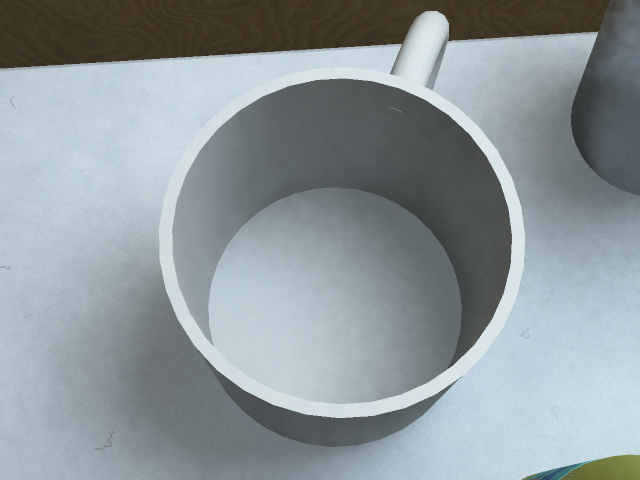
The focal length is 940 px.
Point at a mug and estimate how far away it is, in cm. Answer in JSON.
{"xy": [343, 246], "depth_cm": 29.7}
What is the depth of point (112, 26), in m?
0.572
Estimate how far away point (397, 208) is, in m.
0.300
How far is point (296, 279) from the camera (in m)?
0.293
